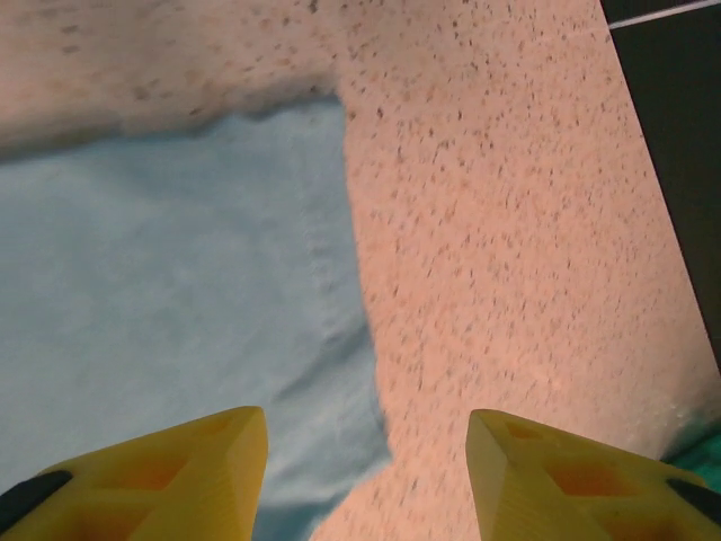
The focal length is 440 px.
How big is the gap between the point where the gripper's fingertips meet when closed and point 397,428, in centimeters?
14.0

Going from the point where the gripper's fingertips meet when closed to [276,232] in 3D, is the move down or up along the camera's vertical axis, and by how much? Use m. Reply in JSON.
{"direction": "up", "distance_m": 0.048}

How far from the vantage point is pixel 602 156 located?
0.882 ft

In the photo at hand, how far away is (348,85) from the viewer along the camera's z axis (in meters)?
0.165

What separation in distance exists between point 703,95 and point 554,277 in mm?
129

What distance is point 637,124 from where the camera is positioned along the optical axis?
283mm

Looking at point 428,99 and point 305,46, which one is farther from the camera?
point 428,99

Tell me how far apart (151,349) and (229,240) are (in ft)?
0.148

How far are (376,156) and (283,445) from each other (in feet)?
0.420

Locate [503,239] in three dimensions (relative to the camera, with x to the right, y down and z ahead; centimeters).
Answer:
(7.6, -1.6, 23.5)

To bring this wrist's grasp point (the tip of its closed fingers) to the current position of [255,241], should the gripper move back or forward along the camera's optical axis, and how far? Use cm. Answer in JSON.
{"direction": "forward", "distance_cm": 6.6}

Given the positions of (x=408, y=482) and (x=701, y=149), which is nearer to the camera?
(x=408, y=482)

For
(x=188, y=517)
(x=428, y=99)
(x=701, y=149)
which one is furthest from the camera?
(x=701, y=149)

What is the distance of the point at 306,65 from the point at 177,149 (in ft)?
0.178

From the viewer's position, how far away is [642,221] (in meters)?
0.317

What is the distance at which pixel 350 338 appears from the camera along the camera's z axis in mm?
193

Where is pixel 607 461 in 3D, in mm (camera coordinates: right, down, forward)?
(39, 30, 68)

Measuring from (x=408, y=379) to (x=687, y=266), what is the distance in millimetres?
309

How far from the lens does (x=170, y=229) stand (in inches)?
5.59

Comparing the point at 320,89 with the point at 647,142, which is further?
the point at 647,142

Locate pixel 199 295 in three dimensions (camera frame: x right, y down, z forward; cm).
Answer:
(-5.6, 0.9, 15.2)

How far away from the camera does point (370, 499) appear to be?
22.4 centimetres

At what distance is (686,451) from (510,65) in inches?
20.16

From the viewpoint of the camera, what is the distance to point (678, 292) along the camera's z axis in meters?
0.383

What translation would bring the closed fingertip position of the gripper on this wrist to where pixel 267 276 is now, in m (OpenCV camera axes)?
(-0.036, -0.032, 0.072)

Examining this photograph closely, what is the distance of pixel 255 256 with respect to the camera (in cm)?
16.0

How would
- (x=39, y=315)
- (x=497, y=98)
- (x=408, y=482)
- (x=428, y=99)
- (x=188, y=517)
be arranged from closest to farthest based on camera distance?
1. (x=188, y=517)
2. (x=39, y=315)
3. (x=428, y=99)
4. (x=497, y=98)
5. (x=408, y=482)
